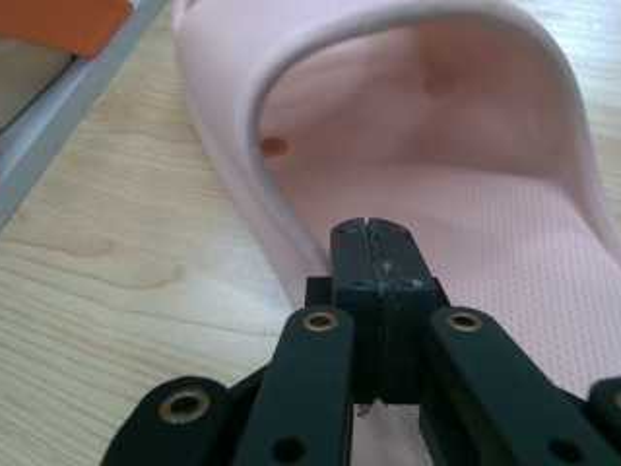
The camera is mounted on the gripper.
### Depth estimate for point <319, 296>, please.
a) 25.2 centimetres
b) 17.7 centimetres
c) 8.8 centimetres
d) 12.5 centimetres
c

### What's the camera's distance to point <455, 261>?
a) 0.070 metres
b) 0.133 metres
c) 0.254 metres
b

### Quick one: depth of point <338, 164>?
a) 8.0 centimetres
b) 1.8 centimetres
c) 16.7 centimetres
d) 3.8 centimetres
c

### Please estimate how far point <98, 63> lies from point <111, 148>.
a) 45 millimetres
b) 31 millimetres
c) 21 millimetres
a

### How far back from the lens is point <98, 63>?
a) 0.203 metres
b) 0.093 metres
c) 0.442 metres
a

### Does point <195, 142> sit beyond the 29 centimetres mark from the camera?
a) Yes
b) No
b

